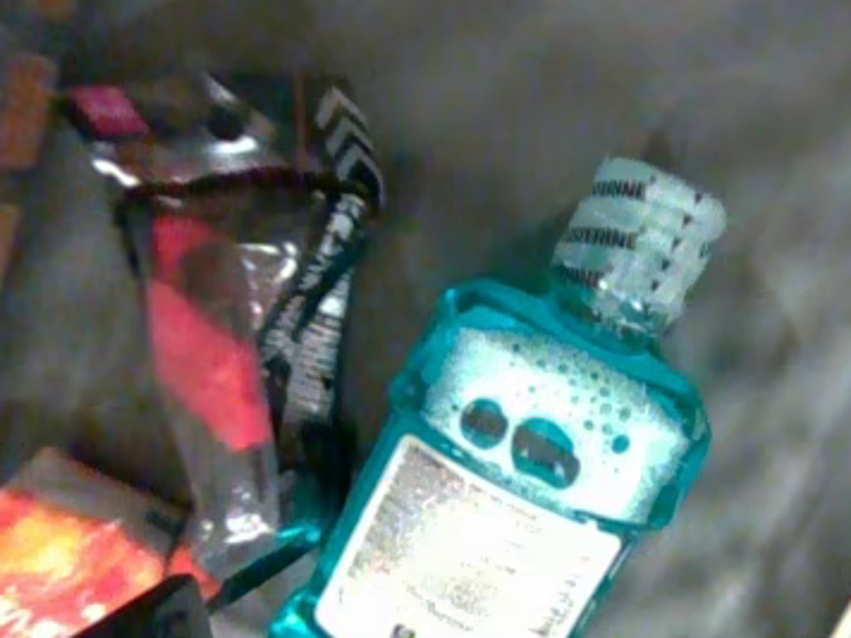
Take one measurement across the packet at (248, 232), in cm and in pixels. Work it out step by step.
True span ≈ 11.3 cm
Opposite edges: (204, 74), (329, 520)
Span in pixels = √((329 - 204)² + (520 - 74)²) = 463 px
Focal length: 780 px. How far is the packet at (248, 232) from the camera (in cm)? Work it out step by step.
Distance = focal length · true span / span in pixels = 780 · 11.3 / 463 = 19.0 cm
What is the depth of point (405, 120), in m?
0.196
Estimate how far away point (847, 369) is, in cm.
20.4
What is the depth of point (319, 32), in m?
0.192
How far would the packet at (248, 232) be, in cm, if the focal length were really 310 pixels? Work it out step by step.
Distance = focal length · true span / span in pixels = 310 · 11.3 / 463 = 7.6 cm
